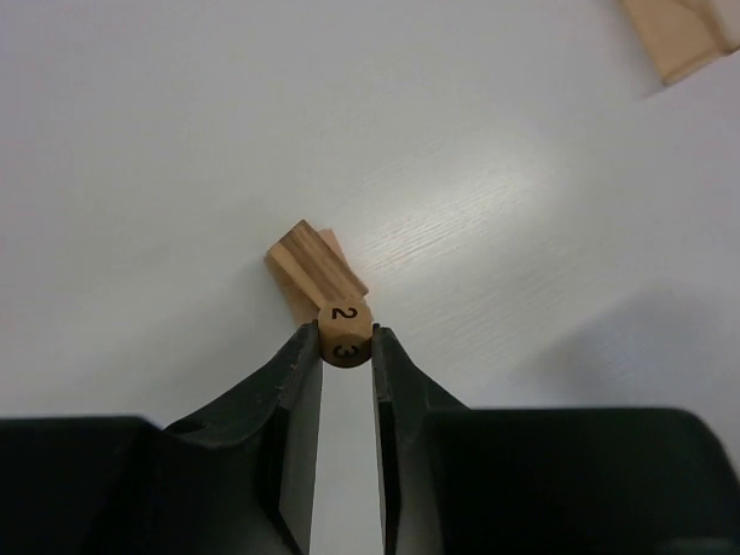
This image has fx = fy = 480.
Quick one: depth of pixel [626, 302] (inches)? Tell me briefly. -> Pixel [626, 302] is at a depth of 15.4 in.
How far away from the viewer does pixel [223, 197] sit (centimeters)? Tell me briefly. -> From where the picture was taken, pixel [223, 197] is about 36.8 cm away.
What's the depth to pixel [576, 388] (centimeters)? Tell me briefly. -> The estimated depth of pixel [576, 388] from the camera is 38.8 cm.
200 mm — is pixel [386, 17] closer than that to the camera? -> no
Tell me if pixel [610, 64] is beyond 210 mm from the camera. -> yes
